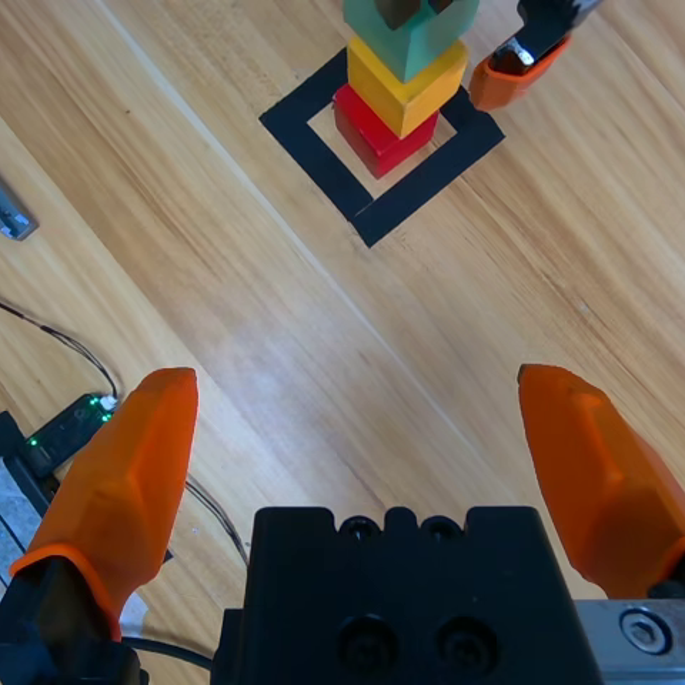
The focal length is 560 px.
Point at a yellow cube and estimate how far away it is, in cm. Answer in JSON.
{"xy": [401, 106], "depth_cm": 24.8}
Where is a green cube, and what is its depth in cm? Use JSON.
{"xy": [408, 49], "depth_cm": 21.3}
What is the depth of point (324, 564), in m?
0.07
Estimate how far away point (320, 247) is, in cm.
32.7
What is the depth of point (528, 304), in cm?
32.1
